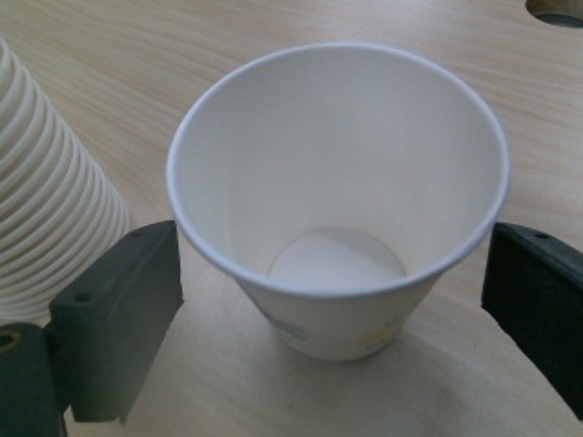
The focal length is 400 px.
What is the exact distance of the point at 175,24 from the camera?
0.29m

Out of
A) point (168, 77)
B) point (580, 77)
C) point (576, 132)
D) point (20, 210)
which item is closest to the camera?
point (20, 210)

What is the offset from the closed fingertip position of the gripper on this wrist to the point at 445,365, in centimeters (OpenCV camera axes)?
(4.1, 4.3, 1.9)

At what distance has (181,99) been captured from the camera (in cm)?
23.2

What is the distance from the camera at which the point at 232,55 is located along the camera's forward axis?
25.4 centimetres

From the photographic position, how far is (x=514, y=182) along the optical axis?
0.17 metres

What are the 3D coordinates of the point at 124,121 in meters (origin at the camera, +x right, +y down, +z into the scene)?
(-0.095, -0.056, 0.227)

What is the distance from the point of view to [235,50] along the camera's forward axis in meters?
0.26

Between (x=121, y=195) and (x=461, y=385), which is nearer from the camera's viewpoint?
(x=461, y=385)

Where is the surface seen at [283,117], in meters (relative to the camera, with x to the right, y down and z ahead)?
(-0.002, -0.028, 0.108)

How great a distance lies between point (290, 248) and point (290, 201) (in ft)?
0.07

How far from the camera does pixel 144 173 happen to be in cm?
20.0

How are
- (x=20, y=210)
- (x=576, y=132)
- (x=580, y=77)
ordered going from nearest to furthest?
(x=20, y=210) < (x=576, y=132) < (x=580, y=77)

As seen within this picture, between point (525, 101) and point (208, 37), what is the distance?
200mm

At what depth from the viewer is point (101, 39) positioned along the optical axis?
0.936ft

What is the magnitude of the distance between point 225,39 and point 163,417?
0.758ft

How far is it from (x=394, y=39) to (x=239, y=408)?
0.22m

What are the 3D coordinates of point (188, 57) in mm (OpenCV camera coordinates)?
(-67, -105, 258)

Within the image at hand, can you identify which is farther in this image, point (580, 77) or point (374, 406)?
point (580, 77)

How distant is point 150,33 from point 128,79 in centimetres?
5.3

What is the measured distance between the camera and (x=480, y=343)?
0.441ft

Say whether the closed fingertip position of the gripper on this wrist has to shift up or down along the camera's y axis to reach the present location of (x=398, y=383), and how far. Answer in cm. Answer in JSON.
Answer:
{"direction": "down", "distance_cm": 4.8}

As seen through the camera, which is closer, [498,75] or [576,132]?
[576,132]

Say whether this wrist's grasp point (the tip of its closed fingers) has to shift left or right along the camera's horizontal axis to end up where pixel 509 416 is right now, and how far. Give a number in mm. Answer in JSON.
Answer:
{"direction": "right", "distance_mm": 57}

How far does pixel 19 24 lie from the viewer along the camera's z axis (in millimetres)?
312

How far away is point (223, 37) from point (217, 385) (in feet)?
0.74

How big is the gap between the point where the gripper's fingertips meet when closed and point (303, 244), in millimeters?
37
